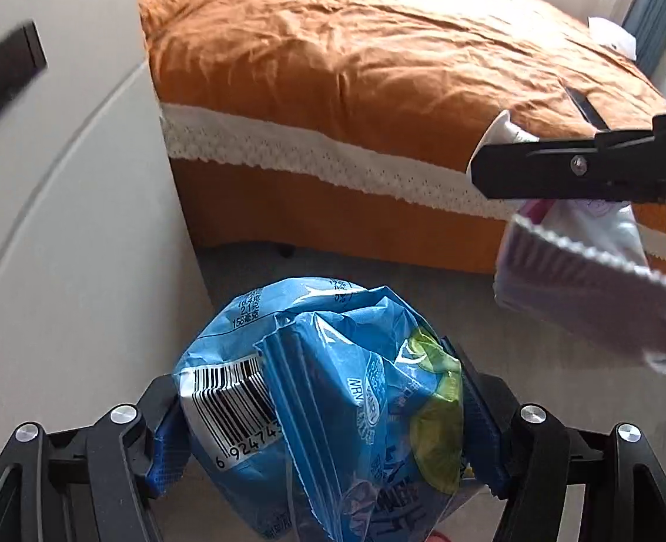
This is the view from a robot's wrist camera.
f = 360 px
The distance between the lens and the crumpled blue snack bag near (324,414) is 74 mm.
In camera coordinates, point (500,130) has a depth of 111 mm.
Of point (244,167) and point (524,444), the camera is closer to point (524,444).
